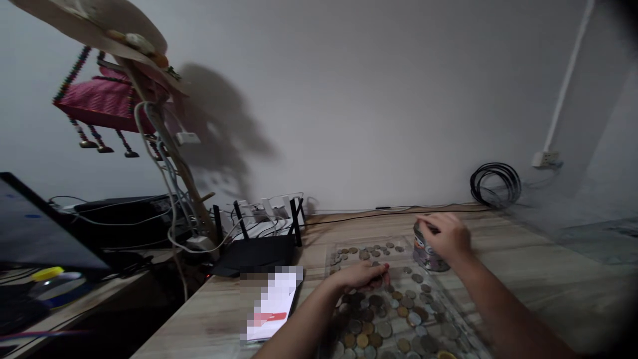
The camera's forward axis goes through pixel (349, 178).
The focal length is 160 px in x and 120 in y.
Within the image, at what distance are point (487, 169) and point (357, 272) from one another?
849 millimetres

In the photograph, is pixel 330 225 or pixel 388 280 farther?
pixel 330 225

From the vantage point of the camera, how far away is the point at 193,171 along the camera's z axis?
69.6 centimetres

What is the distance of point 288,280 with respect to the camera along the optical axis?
426 millimetres

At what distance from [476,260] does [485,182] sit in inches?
28.91

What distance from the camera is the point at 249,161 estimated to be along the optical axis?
67.4 cm

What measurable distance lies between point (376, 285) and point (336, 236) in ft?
0.91

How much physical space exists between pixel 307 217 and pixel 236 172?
1.350 ft

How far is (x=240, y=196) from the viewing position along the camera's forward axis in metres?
0.73

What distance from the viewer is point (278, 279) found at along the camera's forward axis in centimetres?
42.1

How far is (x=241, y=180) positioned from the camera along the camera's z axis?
698 millimetres

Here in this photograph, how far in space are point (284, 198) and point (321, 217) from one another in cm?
22.1

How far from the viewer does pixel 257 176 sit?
71.0 cm

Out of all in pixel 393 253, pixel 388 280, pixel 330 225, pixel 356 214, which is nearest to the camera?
pixel 388 280

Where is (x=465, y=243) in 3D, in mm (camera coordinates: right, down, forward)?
(203, 151, 275)

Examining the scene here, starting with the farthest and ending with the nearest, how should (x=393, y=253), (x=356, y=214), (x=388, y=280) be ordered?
(x=356, y=214) → (x=393, y=253) → (x=388, y=280)

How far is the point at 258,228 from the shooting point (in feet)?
2.01

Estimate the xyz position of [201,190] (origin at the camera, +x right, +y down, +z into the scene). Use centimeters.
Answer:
(-70.3, 7.6, 74.6)

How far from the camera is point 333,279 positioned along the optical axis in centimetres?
29.2

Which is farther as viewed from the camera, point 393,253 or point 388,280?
point 393,253

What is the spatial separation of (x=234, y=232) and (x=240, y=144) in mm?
454

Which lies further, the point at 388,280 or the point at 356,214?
the point at 356,214

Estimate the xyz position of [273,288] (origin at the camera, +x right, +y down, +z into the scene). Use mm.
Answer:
(-202, 387, 418)
